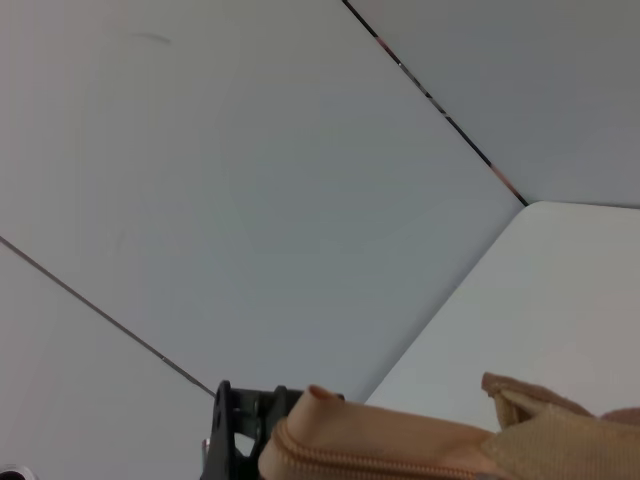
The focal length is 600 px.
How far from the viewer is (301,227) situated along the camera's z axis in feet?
2.12

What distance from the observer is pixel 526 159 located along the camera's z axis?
64.3 centimetres

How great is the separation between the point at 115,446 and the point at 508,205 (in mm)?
506

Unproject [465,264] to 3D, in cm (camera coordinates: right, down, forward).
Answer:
(16.4, 2.7, 71.5)

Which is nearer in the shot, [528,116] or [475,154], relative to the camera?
[528,116]

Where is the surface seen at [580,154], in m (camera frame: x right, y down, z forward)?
(0.237, -0.081, 0.571)

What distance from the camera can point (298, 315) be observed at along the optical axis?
2.166 ft

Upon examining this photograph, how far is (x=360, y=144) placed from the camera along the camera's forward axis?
656mm

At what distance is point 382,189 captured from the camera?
0.67 metres

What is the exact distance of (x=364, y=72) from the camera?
646 mm

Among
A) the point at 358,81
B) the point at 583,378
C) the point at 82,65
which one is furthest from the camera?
the point at 358,81

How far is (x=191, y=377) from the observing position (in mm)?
632

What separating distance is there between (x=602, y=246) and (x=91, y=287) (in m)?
0.49

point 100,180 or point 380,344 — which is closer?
point 100,180

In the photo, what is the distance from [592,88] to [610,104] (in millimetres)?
19

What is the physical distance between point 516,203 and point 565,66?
257 millimetres

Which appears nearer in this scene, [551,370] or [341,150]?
[551,370]

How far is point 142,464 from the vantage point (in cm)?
62.7

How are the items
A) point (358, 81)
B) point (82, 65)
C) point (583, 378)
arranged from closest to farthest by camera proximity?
1. point (583, 378)
2. point (82, 65)
3. point (358, 81)

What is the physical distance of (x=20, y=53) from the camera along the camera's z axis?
54.5 cm

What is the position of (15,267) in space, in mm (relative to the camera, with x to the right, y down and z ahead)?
(-288, 24, 565)

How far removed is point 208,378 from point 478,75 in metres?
0.41

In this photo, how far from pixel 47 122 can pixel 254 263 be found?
0.24m
